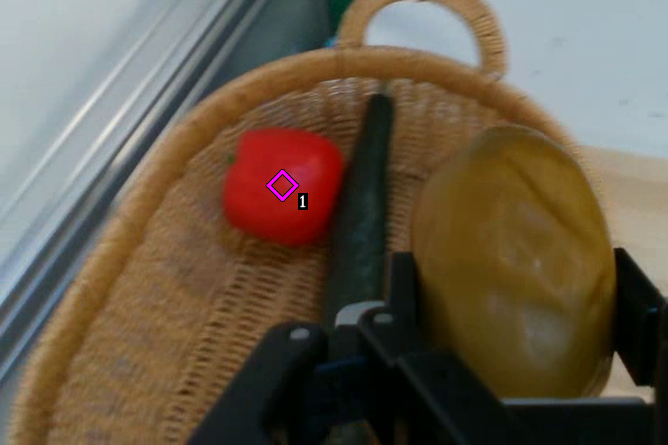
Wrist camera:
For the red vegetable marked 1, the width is six centimetres.
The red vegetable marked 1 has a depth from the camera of forty centimetres.
